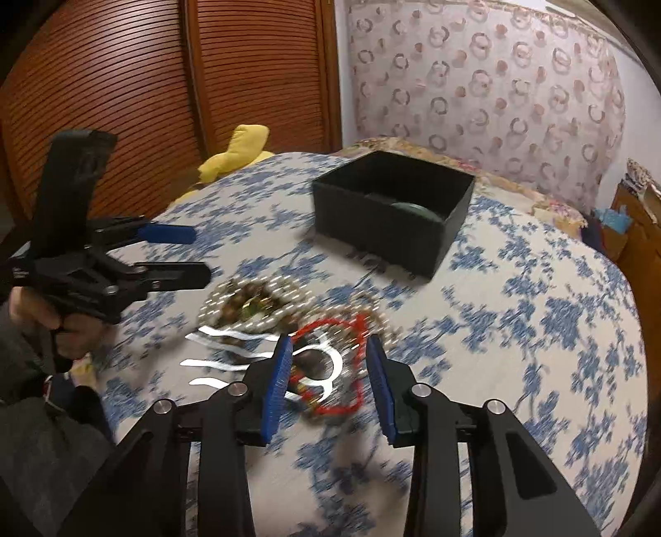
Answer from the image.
Measured from the camera, the point at (206,408) is 6.5 cm away.
From the point at (384,457) to the point at (388,94) it is 231.1 cm.
Of the two, the point at (490,345) and the point at (384,457), the one nearest the camera is the point at (384,457).
